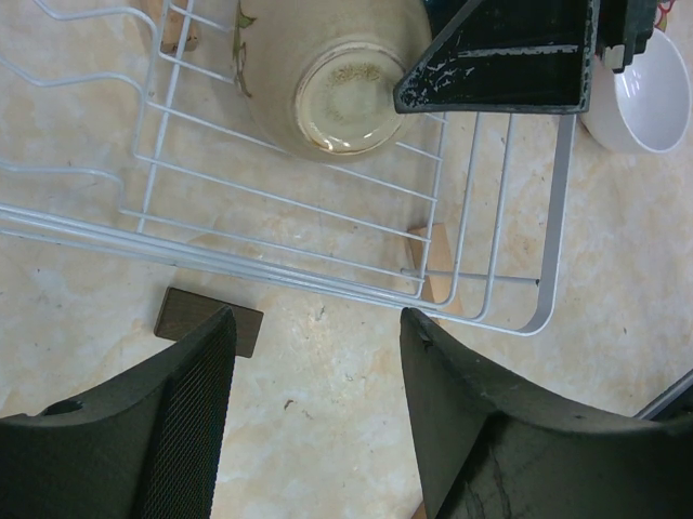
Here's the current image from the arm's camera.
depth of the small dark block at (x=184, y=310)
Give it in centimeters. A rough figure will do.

27 cm.

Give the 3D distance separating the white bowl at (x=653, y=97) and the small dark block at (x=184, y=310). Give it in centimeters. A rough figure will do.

About 48 cm apart.

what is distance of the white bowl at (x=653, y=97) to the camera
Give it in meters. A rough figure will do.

It's roughly 0.47 m from the lens.

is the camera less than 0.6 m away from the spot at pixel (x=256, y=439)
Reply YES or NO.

YES.

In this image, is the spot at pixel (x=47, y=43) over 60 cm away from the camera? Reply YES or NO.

NO.

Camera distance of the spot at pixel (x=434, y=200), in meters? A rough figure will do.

Estimated at 0.37 m.

